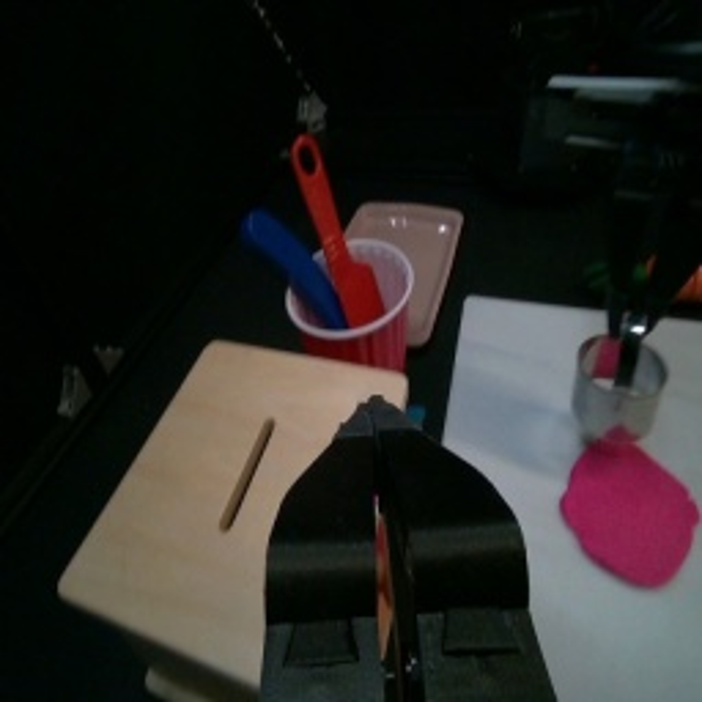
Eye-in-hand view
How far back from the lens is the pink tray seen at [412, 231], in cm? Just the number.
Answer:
56.4
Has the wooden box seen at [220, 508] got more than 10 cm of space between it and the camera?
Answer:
Yes.
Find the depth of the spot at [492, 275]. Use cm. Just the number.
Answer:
48.1
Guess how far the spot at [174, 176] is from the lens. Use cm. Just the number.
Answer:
52.8
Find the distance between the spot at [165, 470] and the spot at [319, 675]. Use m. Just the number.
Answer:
0.206
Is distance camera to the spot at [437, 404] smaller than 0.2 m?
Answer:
No.
